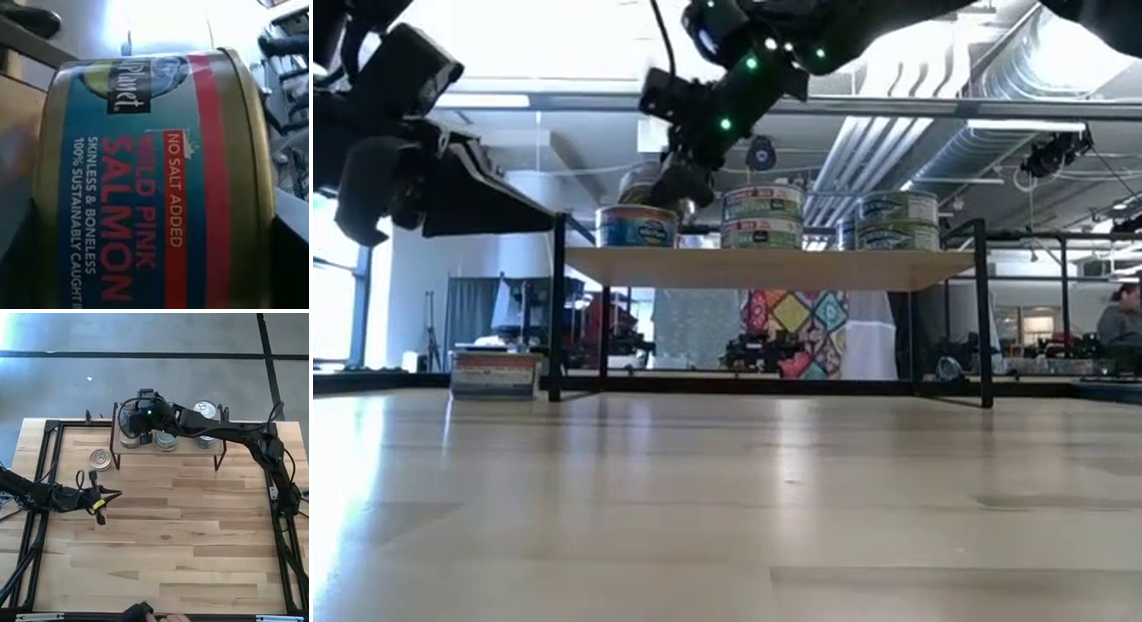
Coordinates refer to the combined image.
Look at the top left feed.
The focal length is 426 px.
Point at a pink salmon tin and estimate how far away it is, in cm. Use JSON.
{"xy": [150, 200], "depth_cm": 7.7}
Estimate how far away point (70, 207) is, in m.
0.078
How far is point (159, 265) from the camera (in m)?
0.075
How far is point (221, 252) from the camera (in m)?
0.075
